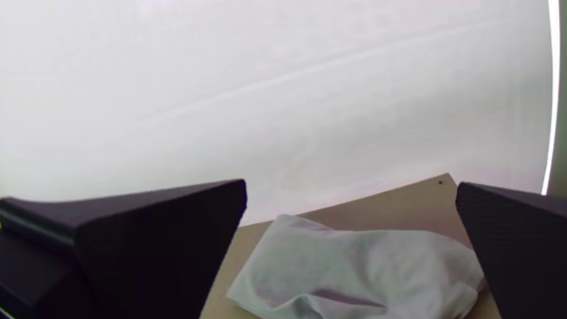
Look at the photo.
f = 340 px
Check whether the distance from the camera to the spot at pixel (136, 164) is below 30 centimeters. -> No.
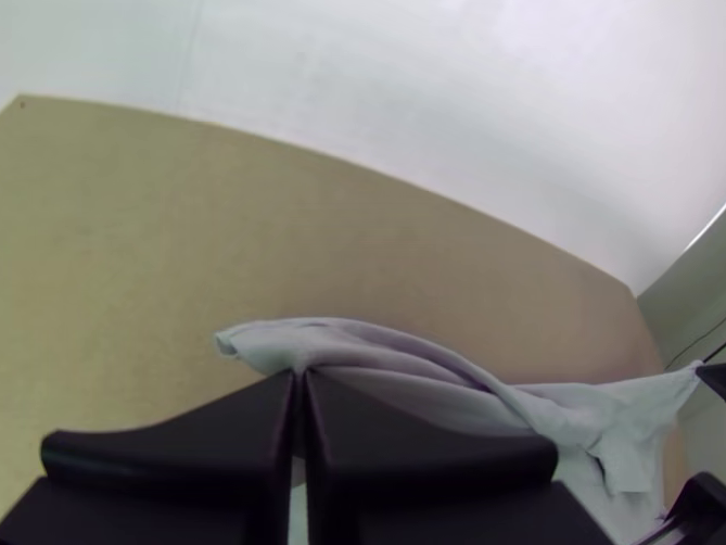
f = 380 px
Check whether the distance from the camera to the spot at pixel (259, 99) is below 21 centimeters. -> No.
